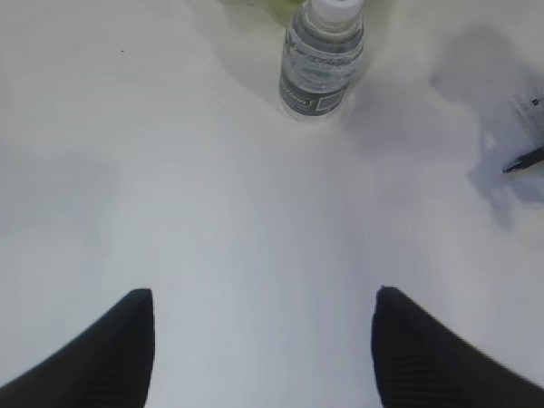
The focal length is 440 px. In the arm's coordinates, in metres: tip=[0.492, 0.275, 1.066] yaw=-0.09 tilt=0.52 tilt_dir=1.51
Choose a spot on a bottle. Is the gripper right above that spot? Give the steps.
Bottle: at (325, 34)
Where the gripper would land: (264, 285)
Error right in the image ≈ 0.039 m
Error up in the image ≈ 0.165 m
Image right, in the arm's axes = (cos(yaw), sin(yaw)) = (cos(-0.09), sin(-0.09)) = (0.996, -0.090)
Image up, in the arm's axes = (-sin(yaw), cos(yaw)) = (0.090, 0.996)
Move = error right × image right + error up × image up = 0.039 × (0.996, -0.090) + 0.165 × (0.090, 0.996) = (0.054, 0.161) m
Target = tip + move = (0.492, 0.275) + (0.054, 0.161) = (0.546, 0.436) m
Distance to move = √(0.054² + 0.161²) = 0.170 m
Lined up (within 0.02 m)? 0.170 ≥ 0.02, so no
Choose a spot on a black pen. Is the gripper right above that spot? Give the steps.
Black pen: at (524, 159)
Where the gripper would land: (264, 285)
Error right in the image ≈ 0.240 m
Error up in the image ≈ 0.117 m
Image right, in the arm's axes = (cos(yaw), sin(yaw)) = (cos(-0.09), sin(-0.09)) = (0.996, -0.090)
Image up, in the arm's axes = (-sin(yaw), cos(yaw)) = (0.090, 0.996)
Move = error right × image right + error up × image up = 0.240 × (0.996, -0.090) + 0.117 × (0.090, 0.996) = (0.250, 0.095) m
Target = tip + move = (0.492, 0.275) + (0.250, 0.095) = (0.742, 0.370) m
Distance to move = √(0.250² + 0.095²) = 0.267 m
Lined up (within 0.02 m)? 0.267 ≥ 0.02, so no
